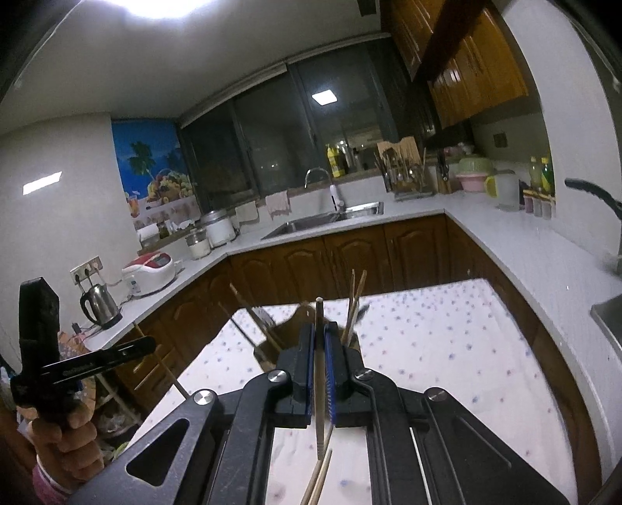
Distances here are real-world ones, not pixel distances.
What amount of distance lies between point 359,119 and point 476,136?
96.0 cm

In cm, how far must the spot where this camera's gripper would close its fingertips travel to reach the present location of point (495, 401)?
32.7

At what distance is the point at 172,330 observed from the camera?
1.08 m

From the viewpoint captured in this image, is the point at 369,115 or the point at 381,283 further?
the point at 369,115

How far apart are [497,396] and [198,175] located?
2723 millimetres

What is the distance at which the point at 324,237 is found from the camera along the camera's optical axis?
1366mm

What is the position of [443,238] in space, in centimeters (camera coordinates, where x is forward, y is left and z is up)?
(117.6, -69.8, 15.3)

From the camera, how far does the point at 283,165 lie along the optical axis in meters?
1.97

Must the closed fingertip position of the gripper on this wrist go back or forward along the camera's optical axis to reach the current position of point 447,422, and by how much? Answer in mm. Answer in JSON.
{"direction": "back", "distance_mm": 81}

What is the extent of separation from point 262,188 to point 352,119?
3.350 feet

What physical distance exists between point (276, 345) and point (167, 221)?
1.91 m

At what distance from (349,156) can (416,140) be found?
1.842 ft

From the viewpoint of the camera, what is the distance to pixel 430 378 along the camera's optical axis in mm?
336

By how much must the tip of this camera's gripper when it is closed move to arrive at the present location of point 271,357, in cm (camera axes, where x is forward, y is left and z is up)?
(21.8, 7.1, -10.4)

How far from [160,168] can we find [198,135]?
573 mm

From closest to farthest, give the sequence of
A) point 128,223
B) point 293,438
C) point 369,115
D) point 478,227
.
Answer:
1. point 293,438
2. point 478,227
3. point 128,223
4. point 369,115

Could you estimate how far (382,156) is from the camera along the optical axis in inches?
56.01

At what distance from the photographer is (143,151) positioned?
154.9cm

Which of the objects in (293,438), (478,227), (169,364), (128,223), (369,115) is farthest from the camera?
(369,115)

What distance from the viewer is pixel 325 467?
244 millimetres

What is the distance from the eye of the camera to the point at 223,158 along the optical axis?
81.65 inches

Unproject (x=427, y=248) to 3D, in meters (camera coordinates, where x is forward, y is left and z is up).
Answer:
(1.227, -0.618, 0.099)

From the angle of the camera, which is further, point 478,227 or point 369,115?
point 369,115

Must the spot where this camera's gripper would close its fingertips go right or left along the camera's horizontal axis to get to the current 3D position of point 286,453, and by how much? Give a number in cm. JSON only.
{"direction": "left", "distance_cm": 4.6}

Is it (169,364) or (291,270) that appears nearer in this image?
(169,364)

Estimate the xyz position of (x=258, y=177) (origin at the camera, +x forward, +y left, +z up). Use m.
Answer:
(2.081, 0.538, 0.828)

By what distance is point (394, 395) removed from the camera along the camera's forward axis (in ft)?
0.20
